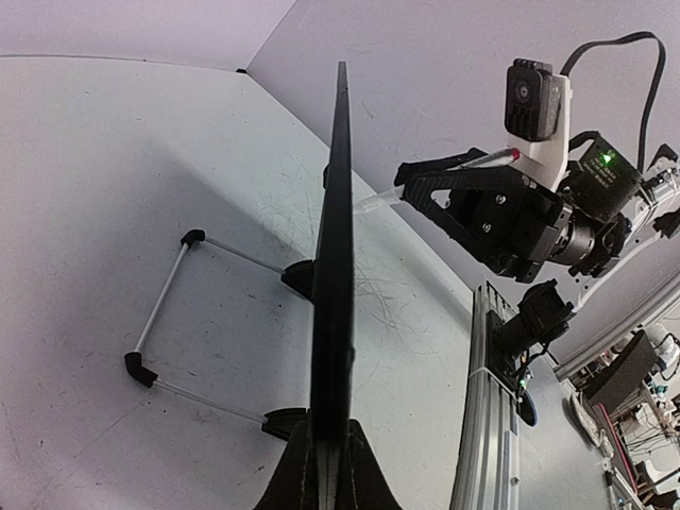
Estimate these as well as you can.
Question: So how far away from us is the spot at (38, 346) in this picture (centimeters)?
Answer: about 16.5 cm

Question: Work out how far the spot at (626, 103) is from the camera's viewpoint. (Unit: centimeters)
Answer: about 51.7 cm

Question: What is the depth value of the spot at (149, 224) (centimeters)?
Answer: about 29.5 cm

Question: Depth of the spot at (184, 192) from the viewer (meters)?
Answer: about 0.357 m

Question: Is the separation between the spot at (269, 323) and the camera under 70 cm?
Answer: yes

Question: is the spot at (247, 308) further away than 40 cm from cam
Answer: no

